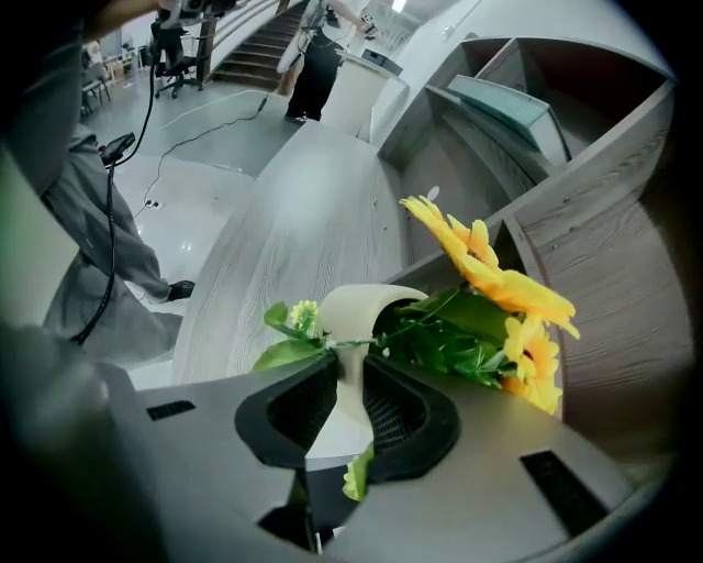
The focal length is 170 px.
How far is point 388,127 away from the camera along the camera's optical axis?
3.032 ft

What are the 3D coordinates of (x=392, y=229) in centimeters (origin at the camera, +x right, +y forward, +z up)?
(9.9, 40.7, 13.0)

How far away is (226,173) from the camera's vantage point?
686 mm

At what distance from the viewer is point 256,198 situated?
0.885ft

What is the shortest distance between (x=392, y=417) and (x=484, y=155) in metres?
0.448

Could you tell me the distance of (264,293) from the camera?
223 millimetres

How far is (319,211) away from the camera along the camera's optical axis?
32.1cm

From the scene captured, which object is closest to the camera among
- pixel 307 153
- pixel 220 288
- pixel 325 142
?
pixel 220 288

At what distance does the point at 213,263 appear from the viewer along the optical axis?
0.667 ft

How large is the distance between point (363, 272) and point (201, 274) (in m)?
0.269

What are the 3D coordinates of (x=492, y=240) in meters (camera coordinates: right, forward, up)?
(0.154, 0.149, 0.044)

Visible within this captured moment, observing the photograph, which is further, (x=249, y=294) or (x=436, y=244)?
(x=436, y=244)

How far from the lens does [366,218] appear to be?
0.377 metres

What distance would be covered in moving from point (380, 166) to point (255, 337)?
62.3 centimetres

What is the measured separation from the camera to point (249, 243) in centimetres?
23.8

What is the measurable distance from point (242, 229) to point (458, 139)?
552 mm

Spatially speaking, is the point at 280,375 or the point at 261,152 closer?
the point at 280,375

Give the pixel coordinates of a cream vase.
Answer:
[354,313]
